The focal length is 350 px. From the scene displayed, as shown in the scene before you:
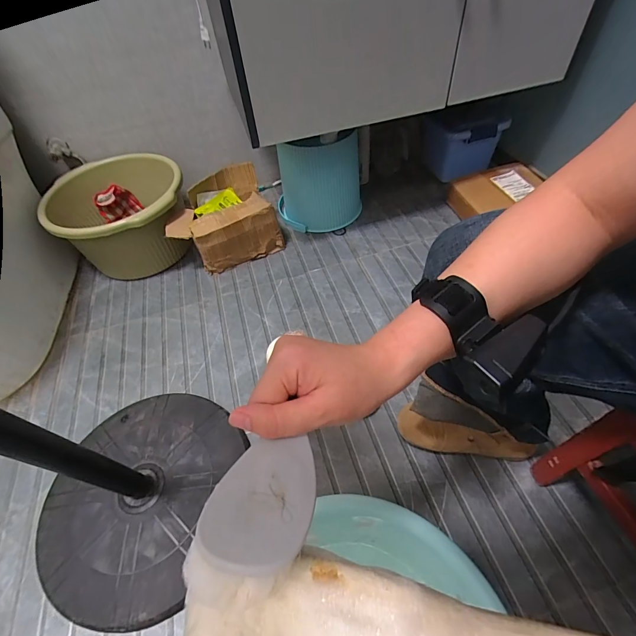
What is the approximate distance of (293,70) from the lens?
46.2 centimetres

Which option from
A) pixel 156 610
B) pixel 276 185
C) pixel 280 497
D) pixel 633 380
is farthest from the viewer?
pixel 276 185

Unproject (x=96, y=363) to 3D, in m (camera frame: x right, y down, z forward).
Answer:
(-0.543, 0.111, 0.848)

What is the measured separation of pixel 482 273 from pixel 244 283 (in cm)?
78.1

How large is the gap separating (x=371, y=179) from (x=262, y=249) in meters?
0.529

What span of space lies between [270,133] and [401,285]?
487 millimetres

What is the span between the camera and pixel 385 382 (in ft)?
0.774

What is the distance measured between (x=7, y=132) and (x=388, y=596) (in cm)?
124.4

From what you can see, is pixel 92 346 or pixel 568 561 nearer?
pixel 568 561

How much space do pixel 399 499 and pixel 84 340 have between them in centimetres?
83.2

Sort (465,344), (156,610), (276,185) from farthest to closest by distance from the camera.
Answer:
1. (276,185)
2. (156,610)
3. (465,344)

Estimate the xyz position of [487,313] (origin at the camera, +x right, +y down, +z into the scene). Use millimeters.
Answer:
(127, -3, 259)

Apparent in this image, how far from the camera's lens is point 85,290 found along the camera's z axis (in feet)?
3.278

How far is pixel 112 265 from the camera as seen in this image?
0.960m

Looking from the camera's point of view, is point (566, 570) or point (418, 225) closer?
point (566, 570)

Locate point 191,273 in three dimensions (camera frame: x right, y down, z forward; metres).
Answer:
(-0.366, -0.128, 1.005)

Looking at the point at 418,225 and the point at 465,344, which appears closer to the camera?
the point at 465,344

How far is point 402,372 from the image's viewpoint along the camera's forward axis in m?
0.240

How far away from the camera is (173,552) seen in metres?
0.557

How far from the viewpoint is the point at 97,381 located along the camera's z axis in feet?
2.654

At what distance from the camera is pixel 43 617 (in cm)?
54.7

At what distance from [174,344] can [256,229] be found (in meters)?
0.375

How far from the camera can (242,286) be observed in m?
0.962
